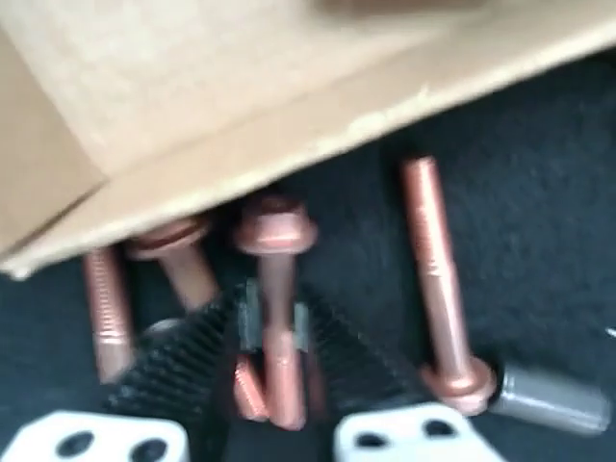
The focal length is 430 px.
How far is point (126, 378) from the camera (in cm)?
8.8
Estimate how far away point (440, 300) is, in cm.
12.8
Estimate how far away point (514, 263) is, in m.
0.13
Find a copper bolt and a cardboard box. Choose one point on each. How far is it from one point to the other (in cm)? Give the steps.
Copper bolt: pixel (460, 379), depth ~ 13.4 cm
Cardboard box: pixel (150, 111), depth ~ 11.8 cm
Difference in the image plane ~ 11.9 cm
Depth difference = 13.4 - 11.8 = 1.6 cm
Straight-line distance = sqrt(difference in the image plane**2 + depth difference**2) = sqrt(11.9**2 + 1.6**2) = 12.0 cm
